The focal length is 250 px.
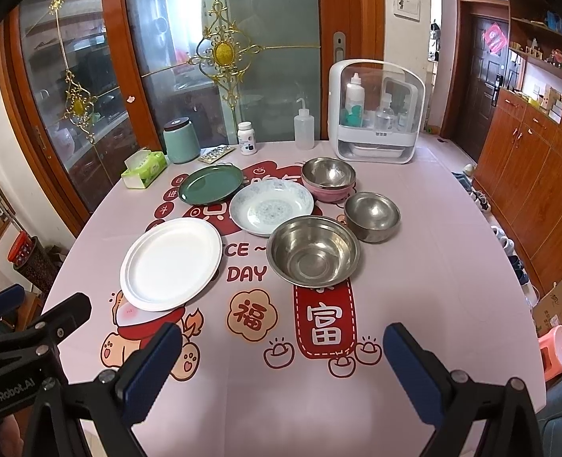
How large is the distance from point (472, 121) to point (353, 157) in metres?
2.827

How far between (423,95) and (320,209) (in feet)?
1.429

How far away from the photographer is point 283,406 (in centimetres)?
26.1

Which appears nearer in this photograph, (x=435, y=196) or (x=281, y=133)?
(x=435, y=196)

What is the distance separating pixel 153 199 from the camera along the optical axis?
2.020ft

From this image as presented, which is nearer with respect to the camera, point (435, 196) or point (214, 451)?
point (214, 451)

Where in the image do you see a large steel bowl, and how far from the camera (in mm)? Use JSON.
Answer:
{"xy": [314, 251], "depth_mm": 441}

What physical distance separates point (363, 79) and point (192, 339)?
0.709 metres

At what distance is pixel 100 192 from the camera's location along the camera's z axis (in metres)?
1.018

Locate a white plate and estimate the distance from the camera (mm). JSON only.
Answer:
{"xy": [171, 263], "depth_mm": 447}

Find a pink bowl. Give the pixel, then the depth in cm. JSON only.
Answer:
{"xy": [329, 195], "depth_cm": 50.0}

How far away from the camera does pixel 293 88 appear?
701 mm

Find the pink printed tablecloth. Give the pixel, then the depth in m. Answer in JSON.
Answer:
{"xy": [282, 409], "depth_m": 0.257}

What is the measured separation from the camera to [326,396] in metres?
0.266

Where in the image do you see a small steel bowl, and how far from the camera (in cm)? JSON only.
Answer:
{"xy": [371, 216], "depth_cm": 45.8}

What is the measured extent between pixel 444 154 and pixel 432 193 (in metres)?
2.444

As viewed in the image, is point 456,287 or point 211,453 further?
point 456,287

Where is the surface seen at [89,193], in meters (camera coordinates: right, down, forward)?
(-1.041, -0.225, 1.018)

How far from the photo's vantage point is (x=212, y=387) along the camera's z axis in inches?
11.11

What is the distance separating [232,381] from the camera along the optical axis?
0.949ft

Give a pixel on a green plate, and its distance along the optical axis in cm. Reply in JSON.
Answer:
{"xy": [210, 183], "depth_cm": 62.5}

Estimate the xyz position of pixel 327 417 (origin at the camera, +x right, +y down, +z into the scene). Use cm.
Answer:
(6.2, 24.6, 24.5)

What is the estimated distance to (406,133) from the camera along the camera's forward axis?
0.581 m
